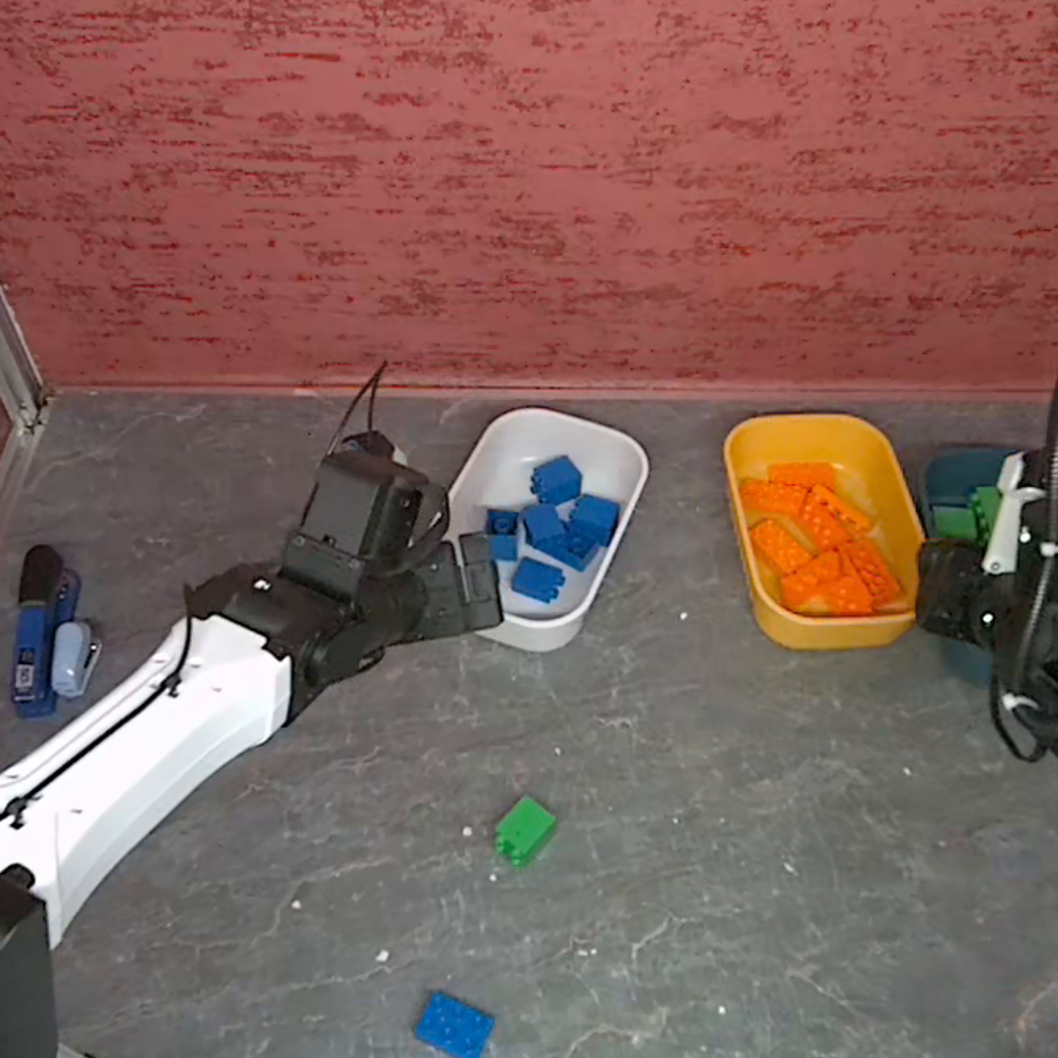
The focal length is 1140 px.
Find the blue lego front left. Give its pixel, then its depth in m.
(453, 1025), 0.811 m
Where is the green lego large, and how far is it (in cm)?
(524, 826), 89.8 cm
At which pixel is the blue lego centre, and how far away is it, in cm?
(592, 521), 109.6 cm
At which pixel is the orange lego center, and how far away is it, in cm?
(772, 535), 109.9 cm
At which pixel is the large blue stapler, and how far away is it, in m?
(51, 593), 1.048 m
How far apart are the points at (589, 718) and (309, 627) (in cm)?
44.2
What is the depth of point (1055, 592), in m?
0.681
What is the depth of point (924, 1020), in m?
0.836
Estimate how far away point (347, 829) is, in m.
0.928
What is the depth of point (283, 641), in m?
0.591
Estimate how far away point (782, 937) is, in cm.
87.7
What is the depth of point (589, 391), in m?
1.274
